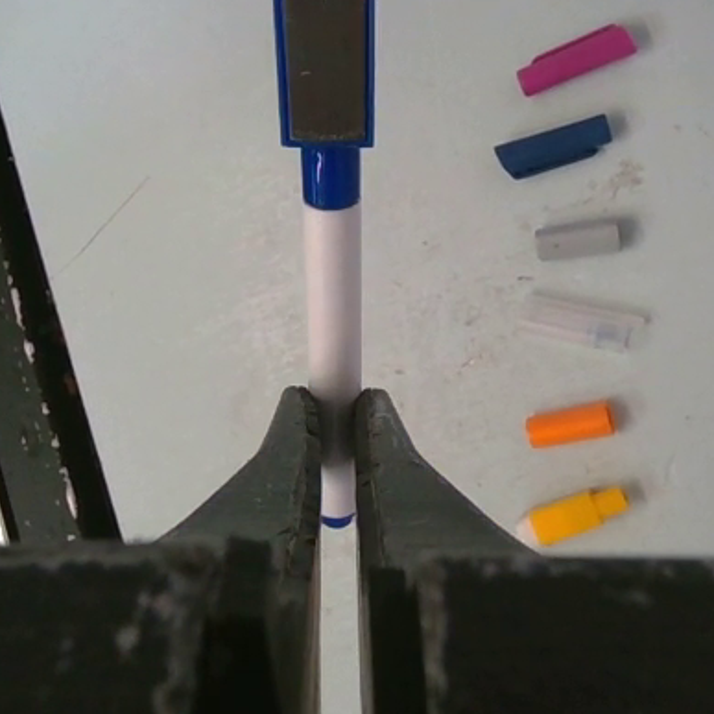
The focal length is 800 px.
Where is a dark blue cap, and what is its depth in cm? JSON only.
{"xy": [569, 144], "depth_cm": 29.0}
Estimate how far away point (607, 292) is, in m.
0.293
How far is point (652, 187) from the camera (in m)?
0.288
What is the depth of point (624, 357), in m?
0.291
